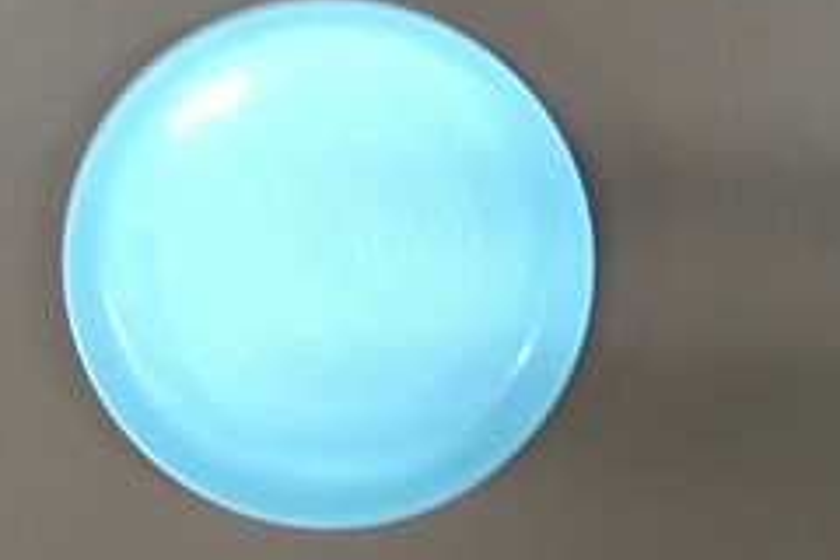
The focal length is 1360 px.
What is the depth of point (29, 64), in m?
0.489
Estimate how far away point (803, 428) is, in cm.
49.9
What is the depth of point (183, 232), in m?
0.487
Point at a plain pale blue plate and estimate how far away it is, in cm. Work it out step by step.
Location: (327, 215)
Edge pixels: (140, 76), (514, 449)
Size in the image = sqrt((514 - 140)^2 + (449 - 76)^2) = 528 px
Physical size: about 18.7 cm
Distance from the camera = focal length * physical size / size in the image = 1360 * 18.7 / 528 = 48.2 cm
